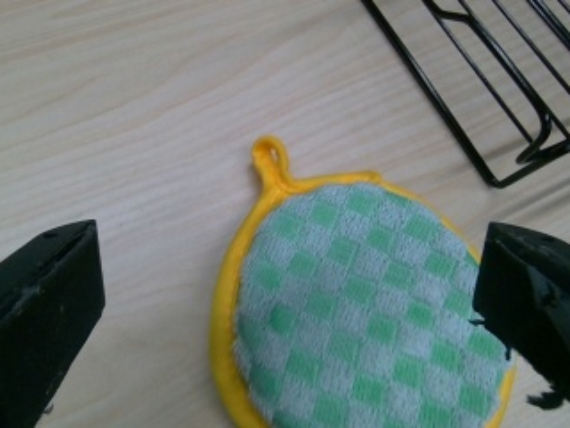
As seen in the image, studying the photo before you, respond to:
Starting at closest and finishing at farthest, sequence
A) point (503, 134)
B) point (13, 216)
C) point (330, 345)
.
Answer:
point (330, 345) → point (13, 216) → point (503, 134)

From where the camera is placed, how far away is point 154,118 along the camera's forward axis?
0.621ft

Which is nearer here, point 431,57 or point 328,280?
point 328,280

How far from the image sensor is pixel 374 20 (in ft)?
0.770

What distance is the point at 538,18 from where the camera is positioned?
0.256m

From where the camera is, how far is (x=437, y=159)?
20.8cm

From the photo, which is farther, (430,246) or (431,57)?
(431,57)

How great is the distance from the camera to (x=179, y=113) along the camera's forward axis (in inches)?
7.59

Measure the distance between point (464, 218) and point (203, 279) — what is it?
130mm

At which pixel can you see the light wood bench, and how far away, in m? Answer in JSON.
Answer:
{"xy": [56, 107], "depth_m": 0.183}

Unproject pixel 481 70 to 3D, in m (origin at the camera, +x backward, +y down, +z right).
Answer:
(-0.234, -0.083, 0.114)

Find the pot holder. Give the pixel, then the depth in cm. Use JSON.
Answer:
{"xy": [360, 304], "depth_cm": 14.5}

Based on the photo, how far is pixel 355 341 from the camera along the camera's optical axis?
14.0 cm

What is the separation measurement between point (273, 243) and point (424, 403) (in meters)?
0.077

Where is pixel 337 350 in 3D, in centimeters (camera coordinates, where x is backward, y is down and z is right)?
(-13.8, 4.8, 1.8)

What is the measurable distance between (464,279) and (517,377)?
0.061 m

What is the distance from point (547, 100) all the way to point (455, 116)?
60mm

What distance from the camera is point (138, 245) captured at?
16.8cm

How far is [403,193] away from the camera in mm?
194
